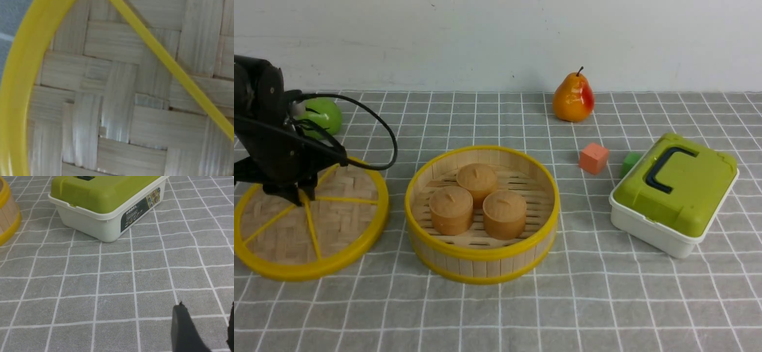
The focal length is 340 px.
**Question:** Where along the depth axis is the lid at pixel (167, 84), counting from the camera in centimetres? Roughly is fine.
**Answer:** about 12 centimetres

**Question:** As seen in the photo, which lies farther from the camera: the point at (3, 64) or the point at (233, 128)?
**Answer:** the point at (3, 64)

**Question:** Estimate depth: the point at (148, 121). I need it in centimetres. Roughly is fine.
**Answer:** about 13 centimetres

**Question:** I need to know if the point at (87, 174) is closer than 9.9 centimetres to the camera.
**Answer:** no

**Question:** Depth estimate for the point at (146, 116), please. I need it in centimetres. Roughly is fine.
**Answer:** about 13 centimetres

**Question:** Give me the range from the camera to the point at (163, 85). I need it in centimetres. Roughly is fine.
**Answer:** about 12 centimetres

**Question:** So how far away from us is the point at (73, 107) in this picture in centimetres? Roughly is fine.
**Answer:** about 13 centimetres

